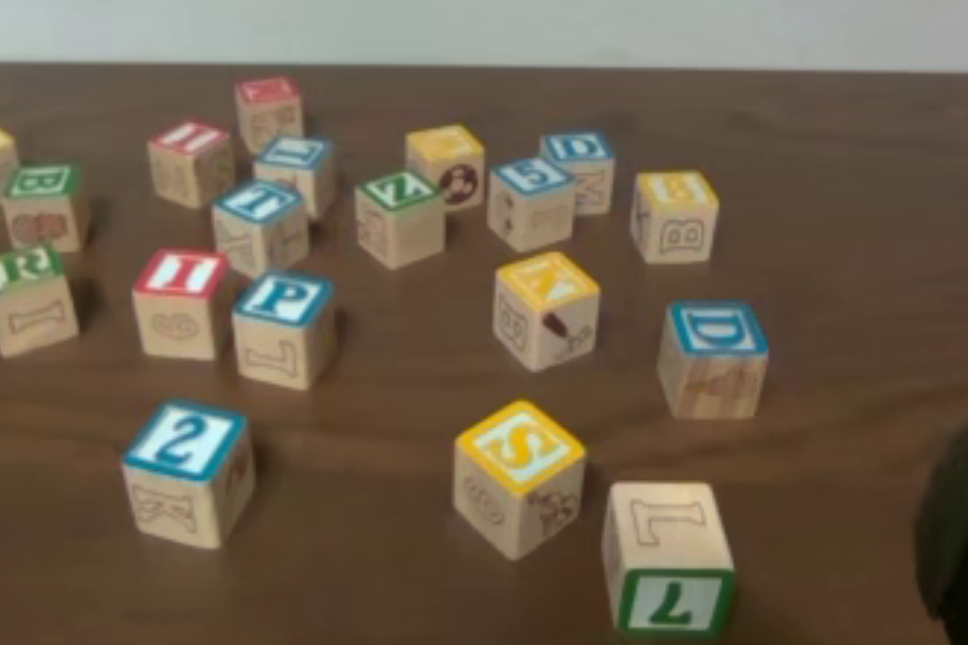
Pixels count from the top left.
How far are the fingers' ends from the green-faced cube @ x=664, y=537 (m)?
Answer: About 0.184 m
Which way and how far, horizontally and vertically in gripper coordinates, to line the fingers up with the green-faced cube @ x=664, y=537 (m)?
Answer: 0.063 m to the right, then 0.117 m down
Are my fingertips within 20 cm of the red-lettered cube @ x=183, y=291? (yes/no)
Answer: No
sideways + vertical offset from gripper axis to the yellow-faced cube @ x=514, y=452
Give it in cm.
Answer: 2.4 cm to the right, then 11.0 cm down
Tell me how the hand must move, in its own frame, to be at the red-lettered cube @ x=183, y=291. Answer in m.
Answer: 0.093 m to the left, then 0.102 m down, then 0.236 m forward
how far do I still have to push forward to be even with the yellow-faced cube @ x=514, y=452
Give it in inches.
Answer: About 6.1 in
